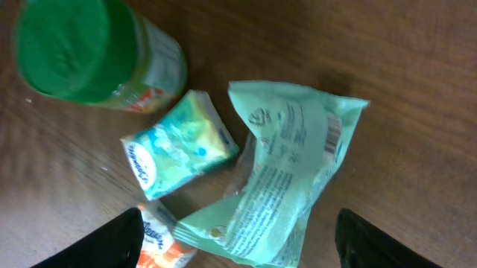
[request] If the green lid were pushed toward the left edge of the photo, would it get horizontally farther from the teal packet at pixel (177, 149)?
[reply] yes
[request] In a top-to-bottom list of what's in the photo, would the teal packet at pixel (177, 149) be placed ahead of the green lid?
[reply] no
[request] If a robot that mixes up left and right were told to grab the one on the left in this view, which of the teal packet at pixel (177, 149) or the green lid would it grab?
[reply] the teal packet
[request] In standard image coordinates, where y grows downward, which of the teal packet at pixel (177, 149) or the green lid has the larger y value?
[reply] the teal packet
